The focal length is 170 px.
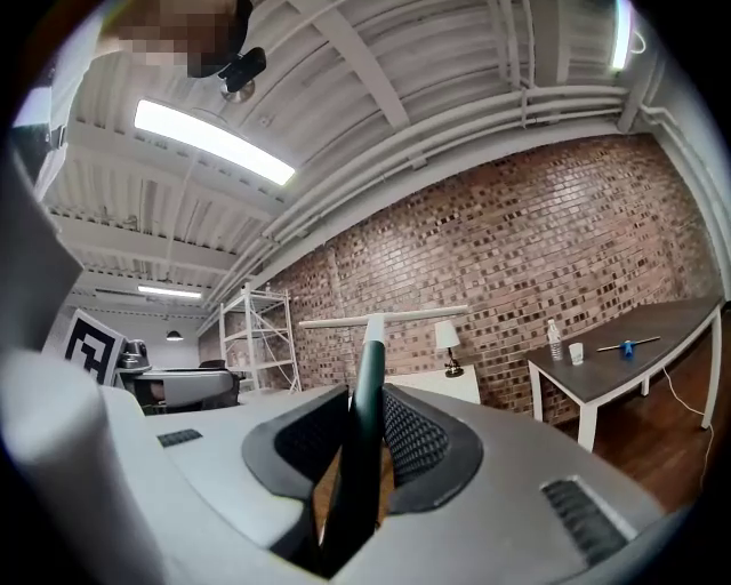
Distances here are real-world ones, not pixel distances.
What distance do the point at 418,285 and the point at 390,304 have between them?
1.027ft

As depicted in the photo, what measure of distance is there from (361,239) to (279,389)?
251.3 cm

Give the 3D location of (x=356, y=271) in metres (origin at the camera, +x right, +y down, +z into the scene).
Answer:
(-0.102, -0.230, 1.807)

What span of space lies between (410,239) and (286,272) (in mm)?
1920

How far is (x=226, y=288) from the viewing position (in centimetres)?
308.4

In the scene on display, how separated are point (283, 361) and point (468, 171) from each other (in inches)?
116.54

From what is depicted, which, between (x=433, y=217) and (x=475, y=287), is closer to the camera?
(x=475, y=287)

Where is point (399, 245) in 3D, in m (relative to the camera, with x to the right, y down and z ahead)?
(0.311, -0.457, 1.592)

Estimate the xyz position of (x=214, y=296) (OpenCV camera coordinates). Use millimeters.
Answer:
(-3795, 85, 3476)

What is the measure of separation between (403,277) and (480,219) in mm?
830

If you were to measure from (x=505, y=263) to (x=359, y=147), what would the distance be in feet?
5.884

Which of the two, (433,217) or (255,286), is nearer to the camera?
(433,217)

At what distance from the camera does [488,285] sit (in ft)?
3.803

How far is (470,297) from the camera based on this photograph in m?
1.221

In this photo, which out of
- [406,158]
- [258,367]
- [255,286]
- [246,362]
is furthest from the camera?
[255,286]

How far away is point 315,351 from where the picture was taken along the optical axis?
6.497ft

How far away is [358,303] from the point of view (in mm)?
1747

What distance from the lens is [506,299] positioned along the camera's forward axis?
1.075m

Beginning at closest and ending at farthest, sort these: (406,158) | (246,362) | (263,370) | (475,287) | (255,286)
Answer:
(475,287)
(406,158)
(246,362)
(263,370)
(255,286)

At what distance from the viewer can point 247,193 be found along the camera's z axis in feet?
5.280

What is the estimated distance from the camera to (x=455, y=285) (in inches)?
50.81

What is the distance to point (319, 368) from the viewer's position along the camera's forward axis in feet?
6.306

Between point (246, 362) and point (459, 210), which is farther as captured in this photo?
point (246, 362)
